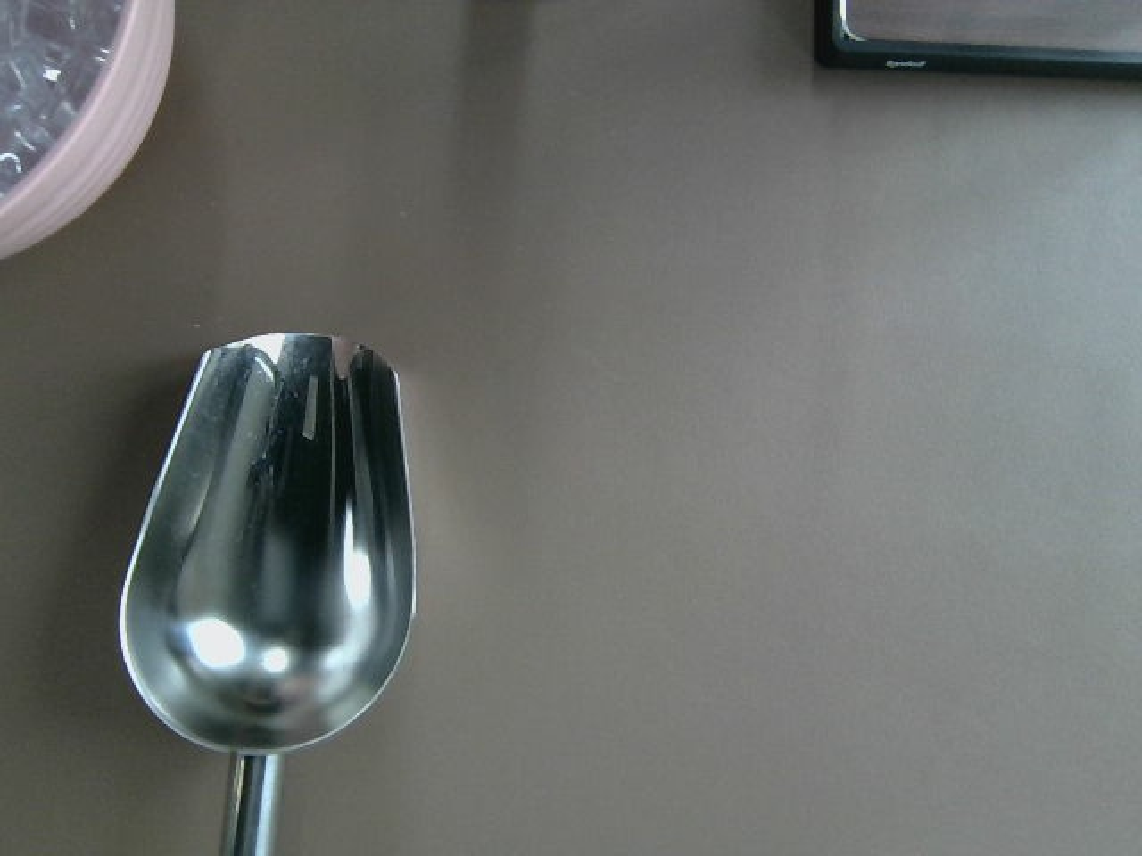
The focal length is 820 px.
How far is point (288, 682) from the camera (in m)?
0.294
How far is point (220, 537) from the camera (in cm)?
29.2
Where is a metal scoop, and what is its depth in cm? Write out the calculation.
Location: (266, 555)
Opposite edges: (224, 750), (346, 342)
Size in pixels = sqrt((346 - 224)**2 + (750 - 342)**2) = 426 px
Real size ~ 14.8 cm
Depth = focal length * real size / size in pixels = 820 * 14.8 / 426 = 28.5 cm
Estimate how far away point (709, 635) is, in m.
0.333
